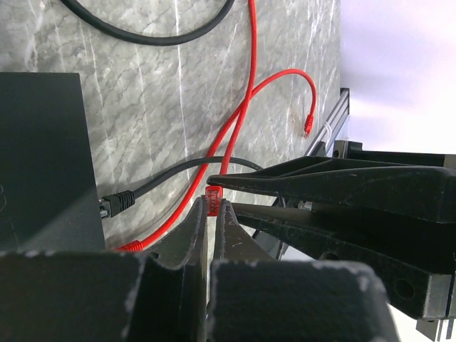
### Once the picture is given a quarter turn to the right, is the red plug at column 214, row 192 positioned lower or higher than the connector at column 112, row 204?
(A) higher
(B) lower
(B) lower

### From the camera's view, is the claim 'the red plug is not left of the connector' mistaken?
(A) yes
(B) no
(B) no

